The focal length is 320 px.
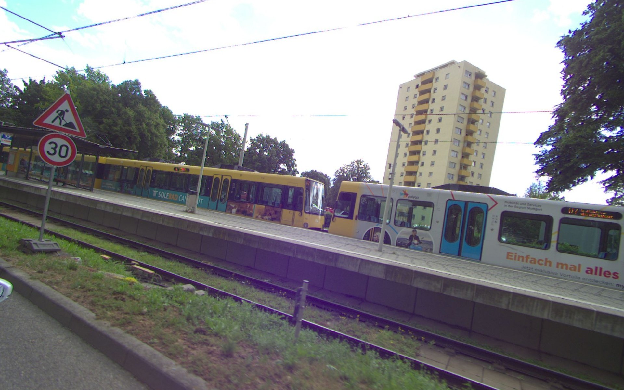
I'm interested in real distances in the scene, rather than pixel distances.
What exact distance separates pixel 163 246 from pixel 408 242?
9.34m

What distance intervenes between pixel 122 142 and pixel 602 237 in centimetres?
4445

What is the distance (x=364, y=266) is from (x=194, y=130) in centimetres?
7203

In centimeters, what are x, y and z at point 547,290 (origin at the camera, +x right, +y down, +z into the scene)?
(514, 183, 704)

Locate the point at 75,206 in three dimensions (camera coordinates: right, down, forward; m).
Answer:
(-11.11, 0.12, 14.99)

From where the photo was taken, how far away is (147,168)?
72.8ft

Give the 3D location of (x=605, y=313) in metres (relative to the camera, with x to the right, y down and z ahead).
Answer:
(4.87, 1.76, 5.35)

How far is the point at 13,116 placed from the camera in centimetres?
4641

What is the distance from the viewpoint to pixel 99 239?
10.9 metres

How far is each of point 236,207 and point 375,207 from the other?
770cm

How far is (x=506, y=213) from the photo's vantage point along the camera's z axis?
1351 cm

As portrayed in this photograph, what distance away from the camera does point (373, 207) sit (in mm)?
16779

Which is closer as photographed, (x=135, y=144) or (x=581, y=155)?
(x=581, y=155)

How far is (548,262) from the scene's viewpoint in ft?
35.1

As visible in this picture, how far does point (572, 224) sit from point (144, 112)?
1752 inches

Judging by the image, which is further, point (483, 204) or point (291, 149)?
point (291, 149)

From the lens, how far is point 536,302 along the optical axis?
5.76 meters

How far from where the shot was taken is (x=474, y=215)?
14122 mm

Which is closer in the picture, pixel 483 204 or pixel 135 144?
pixel 483 204

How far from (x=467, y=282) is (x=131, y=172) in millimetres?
26902

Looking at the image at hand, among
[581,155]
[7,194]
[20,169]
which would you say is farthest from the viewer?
[20,169]

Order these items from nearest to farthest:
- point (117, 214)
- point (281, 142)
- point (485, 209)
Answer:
point (485, 209) → point (117, 214) → point (281, 142)

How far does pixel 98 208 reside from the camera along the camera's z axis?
12.9m
